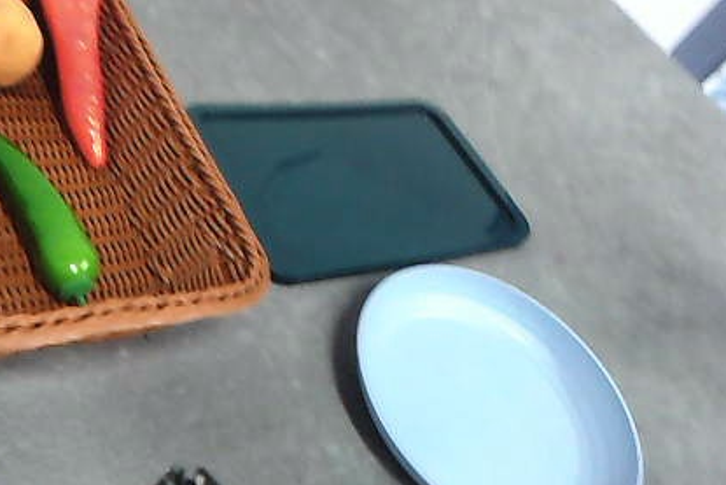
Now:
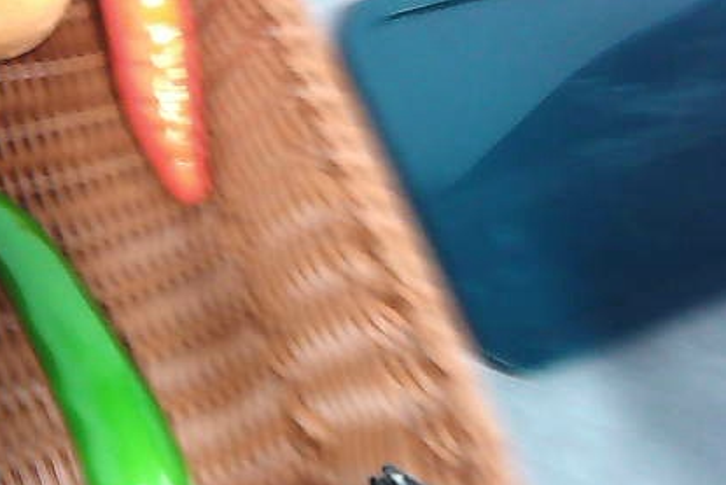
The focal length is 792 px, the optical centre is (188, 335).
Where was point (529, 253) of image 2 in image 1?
[289, 227]
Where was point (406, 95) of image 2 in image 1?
[219, 150]
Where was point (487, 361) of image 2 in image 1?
hidden
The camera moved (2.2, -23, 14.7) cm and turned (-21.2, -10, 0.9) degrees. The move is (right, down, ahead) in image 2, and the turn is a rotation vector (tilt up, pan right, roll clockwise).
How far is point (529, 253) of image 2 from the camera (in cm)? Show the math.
Match in image 1: (289, 227)
Lens distortion: small
With the camera's turn undone = (289, 227) rotated by (21.2, 10, -0.9) degrees = (456, -120)
Disparity in y = -120 - 253 = -373 px
Pixels from centre = -120 - 335 = -455 px
Depth = (focal length · move down - pixels from centre · move ahead) / disparity = (792 · (-23) - (-455) · 14.7) / (-373) = (-18216 - (-6688.5)) / (-373) = -11527.5 / (-373) = 30.9 cm
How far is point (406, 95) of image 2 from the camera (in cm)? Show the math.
Match in image 1: (219, 150)
Lens distortion: small
With the camera's turn undone = (219, 150) rotated by (21.2, 10, -0.9) degrees = (374, -219)
Disparity in y = -219 - 95 = -314 px
Pixels from centre = -219 - 335 = -554 px
Depth = (focal length · move down - pixels from centre · move ahead) / disparity = (792 · (-23) - (-554) · 14.7) / (-314) = (-18216 - (-8143.8)) / (-314) = -10072.2 / (-314) = 32.1 cm
